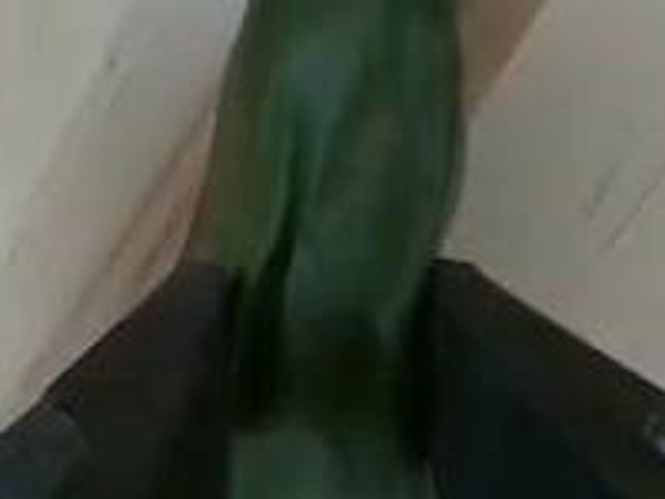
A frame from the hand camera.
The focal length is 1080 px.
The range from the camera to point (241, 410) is 108 millimeters.
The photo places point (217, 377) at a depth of 89 millimeters.
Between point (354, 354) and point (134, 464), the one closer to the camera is point (134, 464).
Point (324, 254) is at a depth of 105 millimeters.
